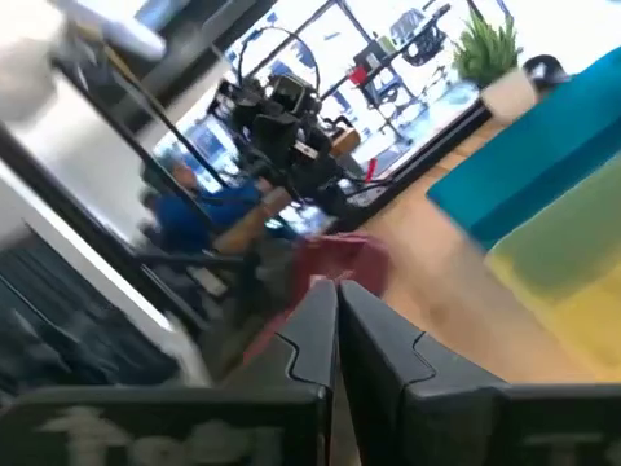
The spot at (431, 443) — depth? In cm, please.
5.2
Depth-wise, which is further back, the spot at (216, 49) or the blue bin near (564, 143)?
spot at (216, 49)
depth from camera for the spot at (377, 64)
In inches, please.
120.6
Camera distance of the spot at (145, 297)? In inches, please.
30.0
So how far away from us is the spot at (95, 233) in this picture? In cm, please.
71.1
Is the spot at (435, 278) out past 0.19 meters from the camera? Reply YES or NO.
YES.
